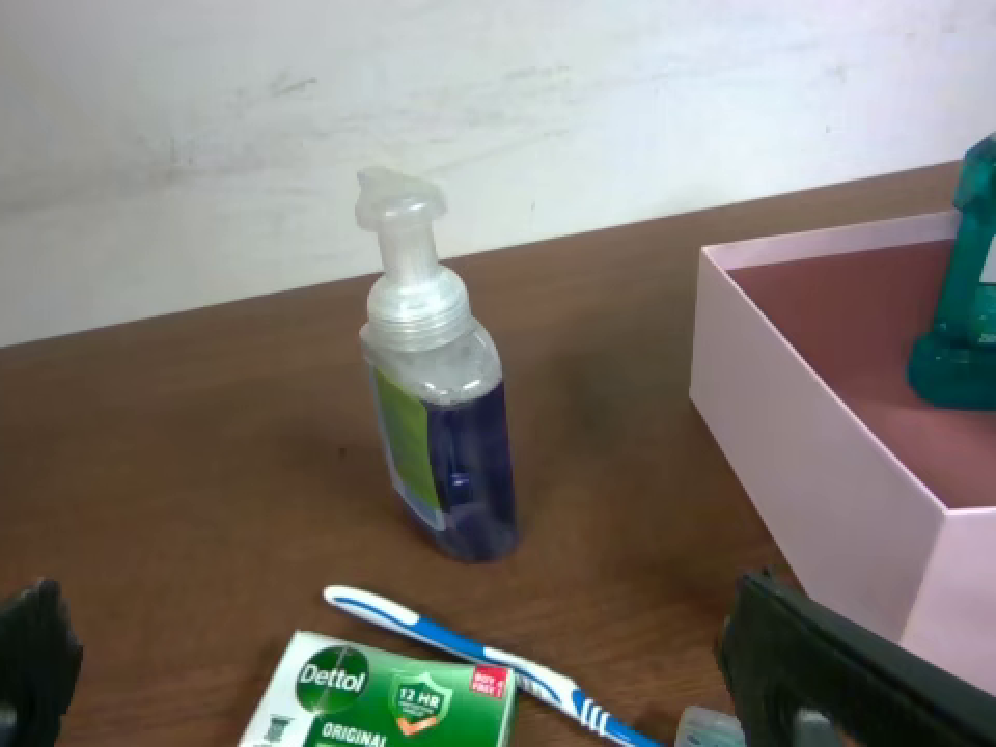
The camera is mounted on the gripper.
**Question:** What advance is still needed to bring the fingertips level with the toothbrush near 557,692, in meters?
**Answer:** About 0.098 m.

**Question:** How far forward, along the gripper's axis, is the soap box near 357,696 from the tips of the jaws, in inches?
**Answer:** About 3.6 in.

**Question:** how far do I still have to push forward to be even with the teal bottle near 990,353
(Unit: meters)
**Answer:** About 0.221 m.

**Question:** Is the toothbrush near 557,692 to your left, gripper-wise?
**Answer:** No.

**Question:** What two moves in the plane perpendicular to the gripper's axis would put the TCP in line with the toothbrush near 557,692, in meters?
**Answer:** Right: 0.056 m, down: 0.139 m.

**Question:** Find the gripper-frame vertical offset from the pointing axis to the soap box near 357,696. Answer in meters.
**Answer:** Down: 0.132 m.

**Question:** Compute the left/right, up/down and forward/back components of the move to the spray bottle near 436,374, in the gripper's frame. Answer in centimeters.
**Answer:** Right: 1.3 cm, down: 4.3 cm, forward: 16.6 cm.

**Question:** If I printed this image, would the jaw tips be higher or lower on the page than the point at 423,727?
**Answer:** Higher.

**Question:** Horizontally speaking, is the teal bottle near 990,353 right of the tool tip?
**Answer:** Yes.

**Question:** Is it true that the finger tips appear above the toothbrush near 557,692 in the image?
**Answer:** Yes.

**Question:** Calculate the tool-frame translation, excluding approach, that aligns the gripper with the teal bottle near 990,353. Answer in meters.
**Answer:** Right: 0.280 m, down: 0.059 m.

